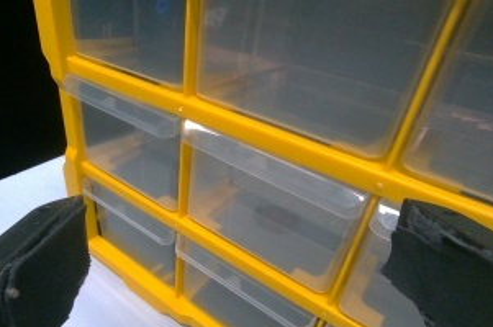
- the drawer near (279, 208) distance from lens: 21 cm
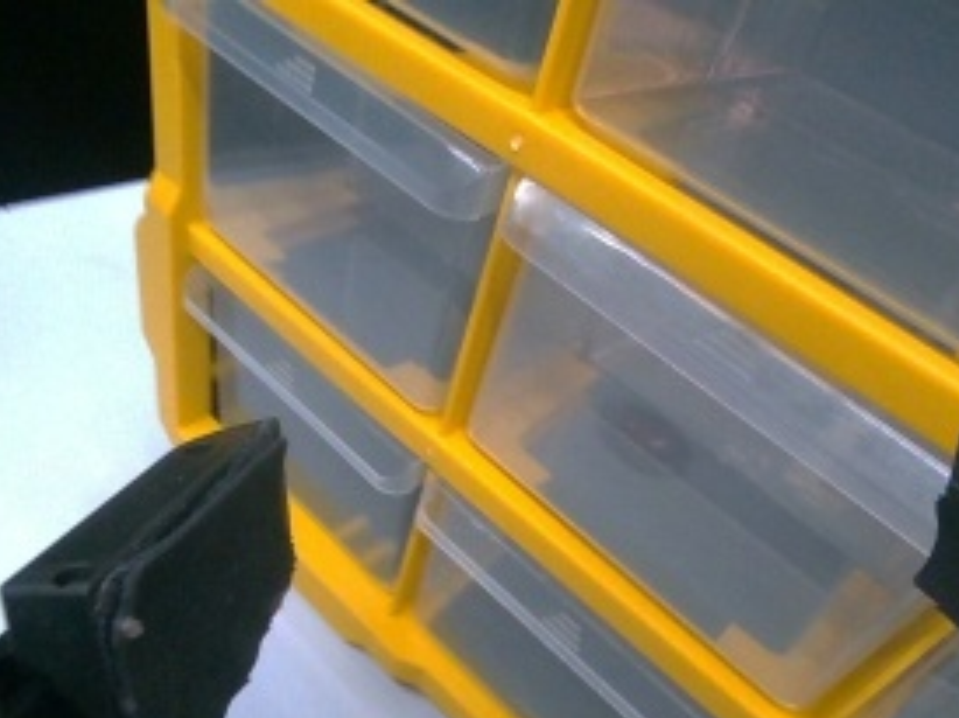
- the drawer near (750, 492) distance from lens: 16 cm
